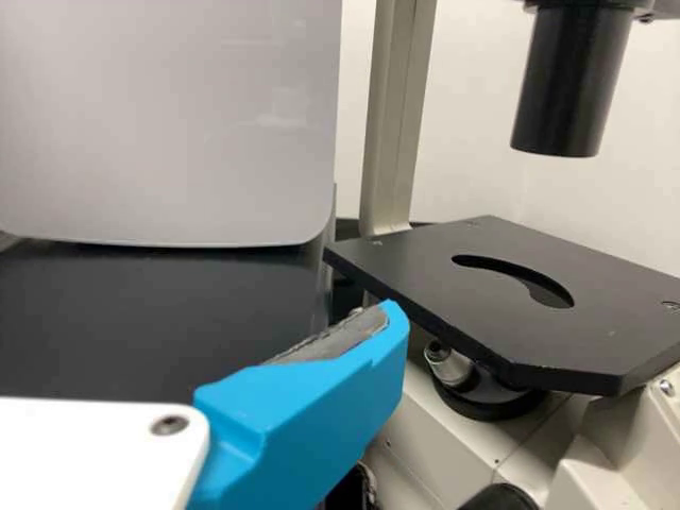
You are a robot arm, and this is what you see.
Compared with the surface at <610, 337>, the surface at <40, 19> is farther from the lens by 9 centimeters.
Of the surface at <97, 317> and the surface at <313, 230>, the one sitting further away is the surface at <313, 230>.
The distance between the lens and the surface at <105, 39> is 32 centimeters.
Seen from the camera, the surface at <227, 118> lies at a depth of 34 centimeters.
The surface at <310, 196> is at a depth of 36 centimeters.
